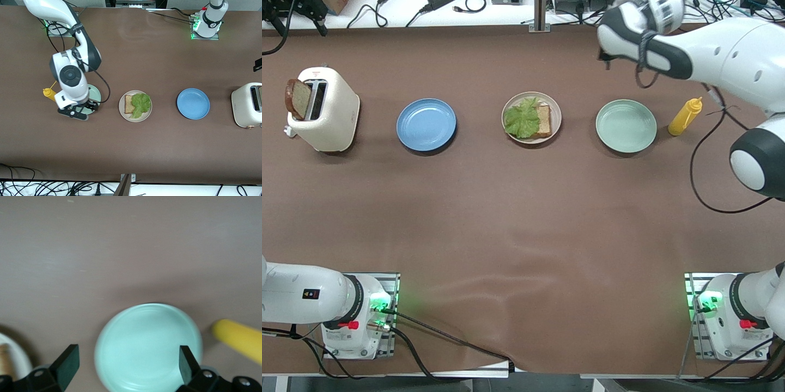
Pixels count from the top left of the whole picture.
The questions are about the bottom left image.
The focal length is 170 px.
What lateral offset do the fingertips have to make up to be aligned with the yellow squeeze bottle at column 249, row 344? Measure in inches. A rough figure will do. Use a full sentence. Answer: The horizontal offset in the image from the tool tip to the yellow squeeze bottle at column 249, row 344 is 7 inches to the right.
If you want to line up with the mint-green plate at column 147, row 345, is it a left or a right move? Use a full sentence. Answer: From the hand's current position, the mint-green plate at column 147, row 345 is to the right.
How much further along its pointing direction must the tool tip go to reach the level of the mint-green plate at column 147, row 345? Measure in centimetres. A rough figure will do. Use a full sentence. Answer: Projected onto the approach axis, the distance from the fingertips to the mint-green plate at column 147, row 345 comes to 17 centimetres.
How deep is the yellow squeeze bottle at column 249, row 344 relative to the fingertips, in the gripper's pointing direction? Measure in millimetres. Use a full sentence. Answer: Looking down the gripper's axis, the fingertips are behind the yellow squeeze bottle at column 249, row 344 by 97 millimetres.
